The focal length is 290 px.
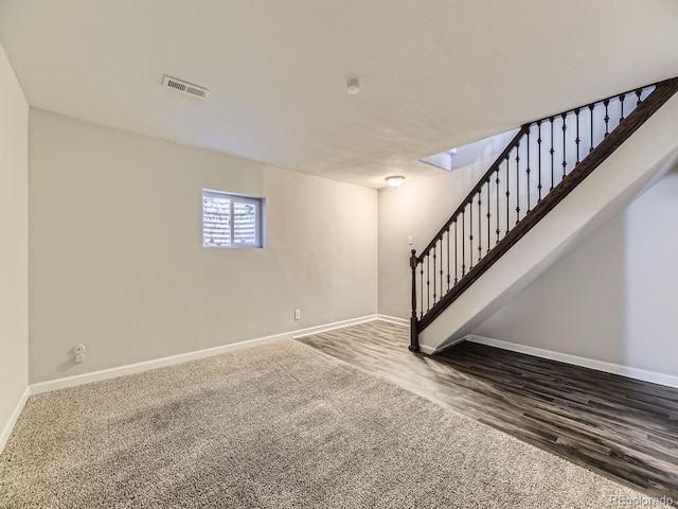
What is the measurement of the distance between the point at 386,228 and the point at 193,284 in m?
3.25

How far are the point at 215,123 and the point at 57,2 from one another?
1.31 m

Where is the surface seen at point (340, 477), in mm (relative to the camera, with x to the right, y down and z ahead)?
(9, 1209, 1581)

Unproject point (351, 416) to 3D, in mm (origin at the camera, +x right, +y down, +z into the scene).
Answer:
(91, 1205, 2176)

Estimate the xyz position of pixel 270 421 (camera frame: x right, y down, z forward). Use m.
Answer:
(-0.50, 1.21, 2.12)

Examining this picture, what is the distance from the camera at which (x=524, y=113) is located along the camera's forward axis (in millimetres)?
2650

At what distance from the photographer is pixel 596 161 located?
94.0 inches

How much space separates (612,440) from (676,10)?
2502 mm

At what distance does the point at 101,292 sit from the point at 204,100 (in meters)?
2.07

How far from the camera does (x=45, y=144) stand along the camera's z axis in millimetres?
2561

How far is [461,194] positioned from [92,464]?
459cm

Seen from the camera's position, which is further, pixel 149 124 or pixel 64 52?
pixel 149 124

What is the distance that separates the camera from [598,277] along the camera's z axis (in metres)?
3.13

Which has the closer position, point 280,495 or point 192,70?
point 280,495

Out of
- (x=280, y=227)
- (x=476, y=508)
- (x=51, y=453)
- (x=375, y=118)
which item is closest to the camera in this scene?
(x=476, y=508)

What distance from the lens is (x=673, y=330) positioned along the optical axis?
2689 mm

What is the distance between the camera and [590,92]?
7.54 ft

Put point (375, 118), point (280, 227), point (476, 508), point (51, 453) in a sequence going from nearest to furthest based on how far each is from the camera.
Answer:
point (476, 508)
point (51, 453)
point (375, 118)
point (280, 227)

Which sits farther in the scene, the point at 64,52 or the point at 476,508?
the point at 64,52

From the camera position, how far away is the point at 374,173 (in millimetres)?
4367

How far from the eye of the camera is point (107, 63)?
1.93 meters

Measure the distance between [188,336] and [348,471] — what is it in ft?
8.11

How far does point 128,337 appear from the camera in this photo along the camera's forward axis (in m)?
2.96
